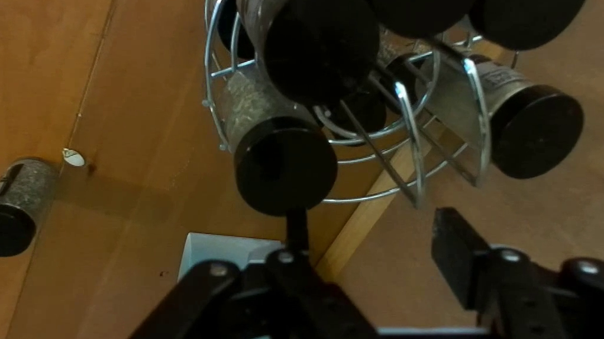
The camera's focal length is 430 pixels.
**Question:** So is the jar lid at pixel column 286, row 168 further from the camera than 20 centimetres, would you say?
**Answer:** no

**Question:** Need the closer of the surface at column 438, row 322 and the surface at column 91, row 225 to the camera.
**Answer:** the surface at column 438, row 322

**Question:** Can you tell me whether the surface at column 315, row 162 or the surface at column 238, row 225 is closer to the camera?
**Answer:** the surface at column 315, row 162

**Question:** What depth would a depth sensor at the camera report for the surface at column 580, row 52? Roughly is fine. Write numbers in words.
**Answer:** thirty-two centimetres

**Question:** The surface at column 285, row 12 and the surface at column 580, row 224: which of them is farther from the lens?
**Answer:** the surface at column 580, row 224

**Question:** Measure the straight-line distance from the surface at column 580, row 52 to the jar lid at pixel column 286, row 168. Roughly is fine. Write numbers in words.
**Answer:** twenty-seven centimetres

